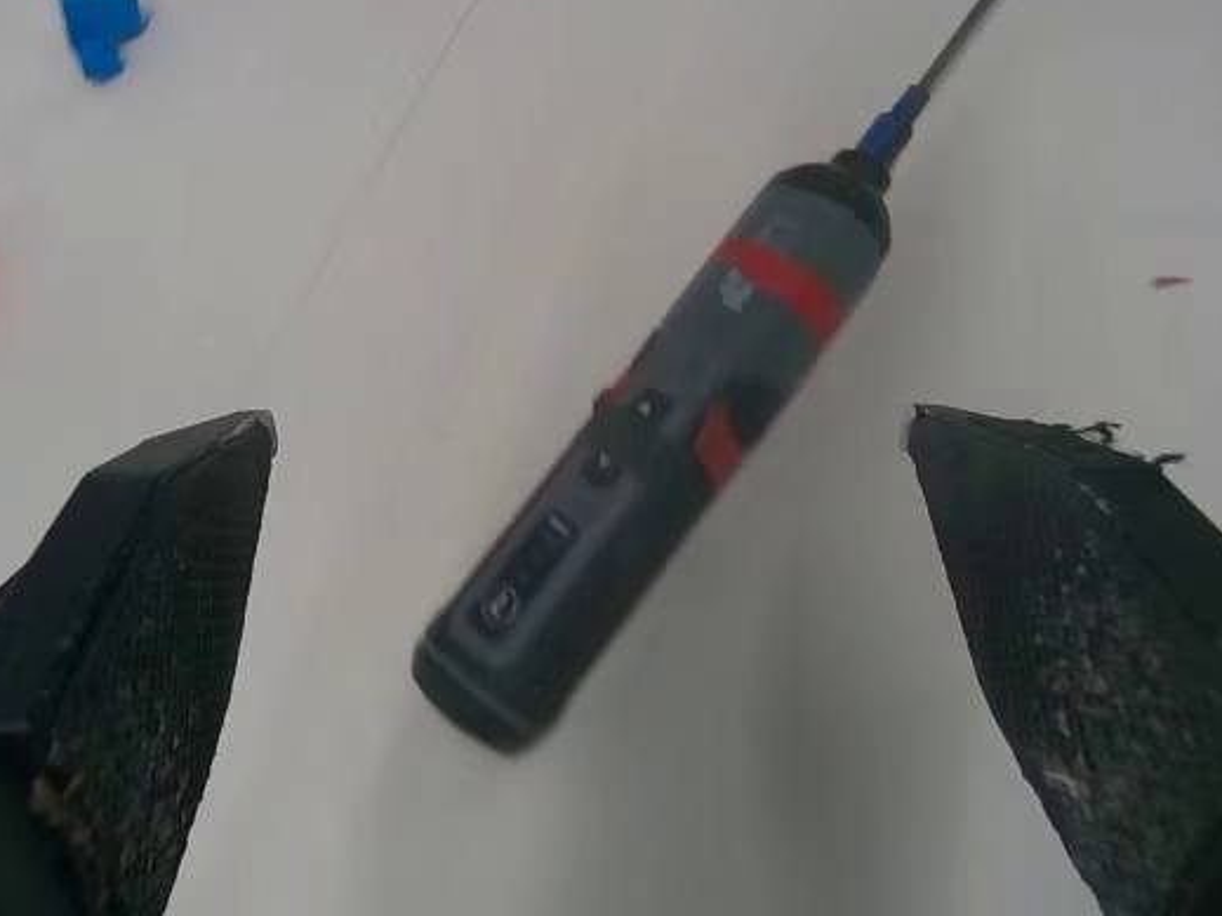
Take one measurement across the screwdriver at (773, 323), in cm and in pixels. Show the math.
Real size ~ 3.1 cm
Endpoints: (702, 271), (816, 355)
Apparent size = sqrt((816 - 702)**2 + (355 - 271)**2) = 142 px
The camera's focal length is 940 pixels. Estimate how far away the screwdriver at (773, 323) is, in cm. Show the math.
Depth = focal length * real size / apparent size = 940 * 3.1 / 142 = 20.5 cm
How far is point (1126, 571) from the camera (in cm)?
6.8
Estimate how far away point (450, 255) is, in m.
0.291
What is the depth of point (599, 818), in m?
0.199
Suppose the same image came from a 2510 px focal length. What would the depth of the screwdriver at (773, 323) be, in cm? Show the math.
Depth = focal length * real size / apparent size = 2510 * 3.1 / 142 = 54.8 cm
